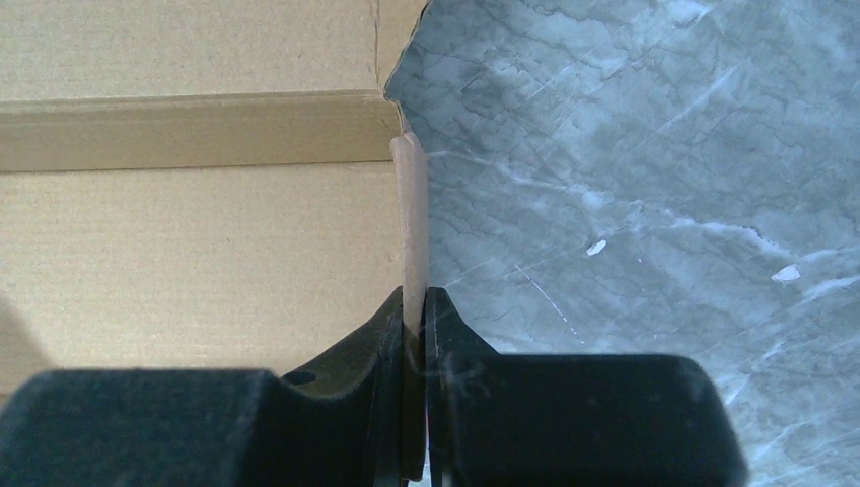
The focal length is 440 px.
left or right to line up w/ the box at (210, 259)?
left
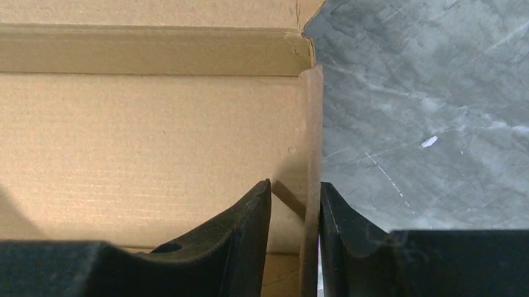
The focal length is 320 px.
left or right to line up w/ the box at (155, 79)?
left
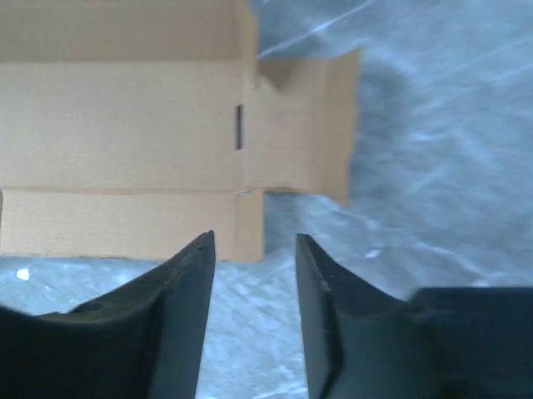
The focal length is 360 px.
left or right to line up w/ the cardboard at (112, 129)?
left
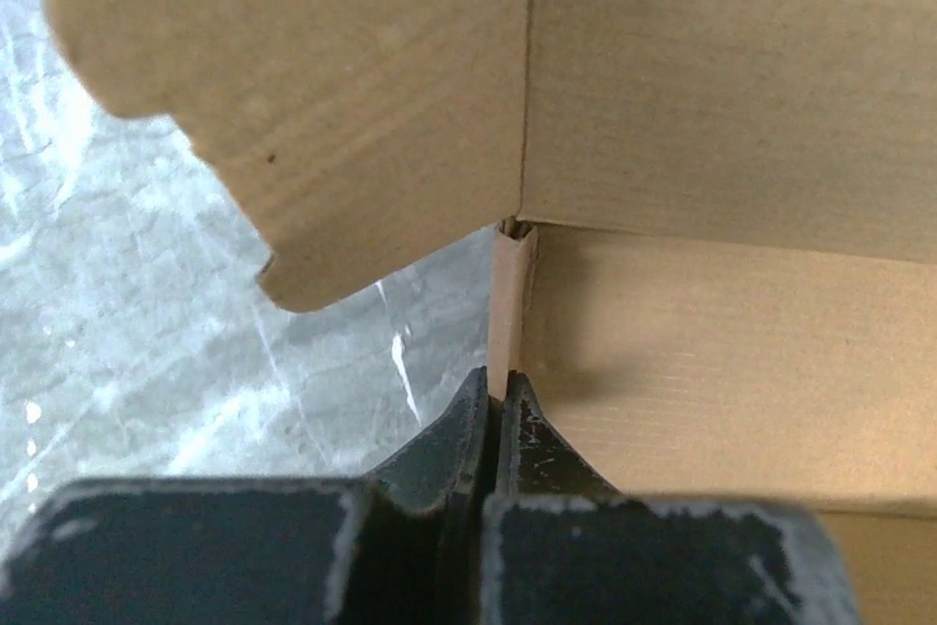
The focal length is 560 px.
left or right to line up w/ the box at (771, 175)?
right
